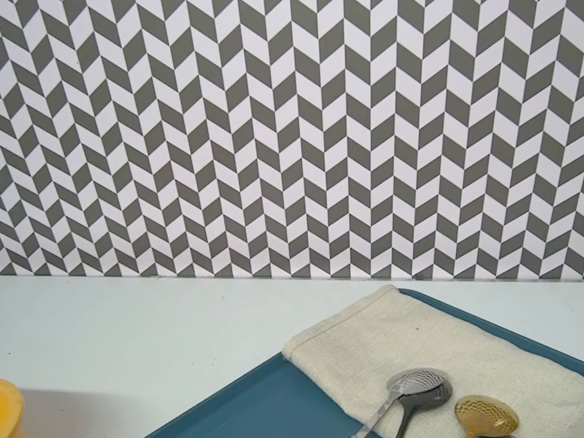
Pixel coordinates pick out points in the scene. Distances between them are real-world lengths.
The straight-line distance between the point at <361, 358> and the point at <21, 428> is twenty-three centimetres.
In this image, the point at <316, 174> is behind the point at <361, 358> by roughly sixteen centimetres.
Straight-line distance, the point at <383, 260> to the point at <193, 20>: thirty-two centimetres.
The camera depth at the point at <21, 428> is twenty-three centimetres.
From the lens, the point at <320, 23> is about forty-four centimetres away.
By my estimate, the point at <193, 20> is forty-five centimetres from the camera.
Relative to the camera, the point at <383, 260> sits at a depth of fifty-one centimetres.
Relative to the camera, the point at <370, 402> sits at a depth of twenty-nine centimetres.
